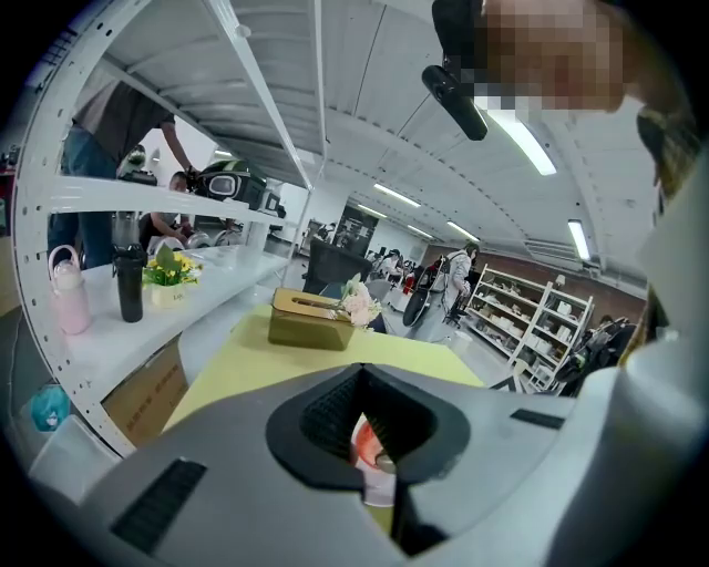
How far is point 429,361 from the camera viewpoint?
558 mm

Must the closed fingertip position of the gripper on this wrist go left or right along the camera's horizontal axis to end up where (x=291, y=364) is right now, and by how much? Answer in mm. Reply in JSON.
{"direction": "left", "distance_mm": 149}

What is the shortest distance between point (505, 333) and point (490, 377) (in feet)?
6.745

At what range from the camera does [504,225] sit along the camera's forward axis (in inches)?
125.42

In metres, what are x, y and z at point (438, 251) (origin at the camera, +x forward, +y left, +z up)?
(4.889, -2.526, 0.989)

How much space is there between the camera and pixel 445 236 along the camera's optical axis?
489.4 centimetres

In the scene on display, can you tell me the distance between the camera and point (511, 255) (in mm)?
3877

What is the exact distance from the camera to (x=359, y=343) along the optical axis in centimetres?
51.5

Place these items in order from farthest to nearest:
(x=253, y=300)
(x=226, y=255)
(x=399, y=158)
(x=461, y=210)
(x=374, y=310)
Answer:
(x=461, y=210)
(x=399, y=158)
(x=253, y=300)
(x=226, y=255)
(x=374, y=310)

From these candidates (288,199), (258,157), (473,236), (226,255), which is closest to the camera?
(258,157)

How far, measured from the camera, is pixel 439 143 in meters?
1.958

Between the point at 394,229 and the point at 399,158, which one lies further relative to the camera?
the point at 394,229

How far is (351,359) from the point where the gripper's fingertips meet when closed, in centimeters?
35.4

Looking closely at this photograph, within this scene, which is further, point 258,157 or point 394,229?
point 394,229

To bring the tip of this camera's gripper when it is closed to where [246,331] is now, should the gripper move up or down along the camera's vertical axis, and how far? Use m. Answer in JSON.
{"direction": "down", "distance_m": 0.065}

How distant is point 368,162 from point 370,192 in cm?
138.5

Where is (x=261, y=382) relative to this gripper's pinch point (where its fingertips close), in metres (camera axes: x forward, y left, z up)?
(0.149, 0.183, -0.129)

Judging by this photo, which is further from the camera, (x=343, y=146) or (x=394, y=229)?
(x=394, y=229)

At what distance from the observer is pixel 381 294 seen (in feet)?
6.125

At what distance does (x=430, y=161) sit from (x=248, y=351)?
134.19 inches

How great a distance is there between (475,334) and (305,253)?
229.89 inches

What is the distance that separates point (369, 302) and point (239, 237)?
2.054 m

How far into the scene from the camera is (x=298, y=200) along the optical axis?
5.062 m

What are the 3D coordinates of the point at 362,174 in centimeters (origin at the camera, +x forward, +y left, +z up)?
(410.5, -15.9, 298.1)

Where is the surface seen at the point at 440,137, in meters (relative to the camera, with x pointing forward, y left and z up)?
(1.830, -1.207, 2.117)

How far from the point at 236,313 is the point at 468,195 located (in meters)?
4.194

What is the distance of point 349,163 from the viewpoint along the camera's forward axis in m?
3.721
